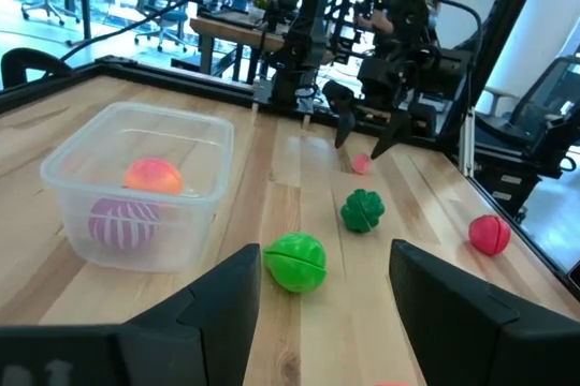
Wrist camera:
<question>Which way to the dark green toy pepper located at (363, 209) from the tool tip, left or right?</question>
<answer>Right</answer>
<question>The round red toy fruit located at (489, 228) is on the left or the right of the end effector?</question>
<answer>Right</answer>
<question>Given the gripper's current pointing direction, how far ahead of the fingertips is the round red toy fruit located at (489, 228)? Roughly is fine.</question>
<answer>29 centimetres</answer>
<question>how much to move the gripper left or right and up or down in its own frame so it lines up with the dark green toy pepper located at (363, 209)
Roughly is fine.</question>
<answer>7 centimetres to the right; 9 centimetres down</answer>
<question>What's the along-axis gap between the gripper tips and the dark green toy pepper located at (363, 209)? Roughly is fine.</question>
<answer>26 centimetres</answer>
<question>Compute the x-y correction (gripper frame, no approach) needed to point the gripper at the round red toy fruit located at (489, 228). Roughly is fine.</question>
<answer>23 centimetres to the right; 13 centimetres down</answer>
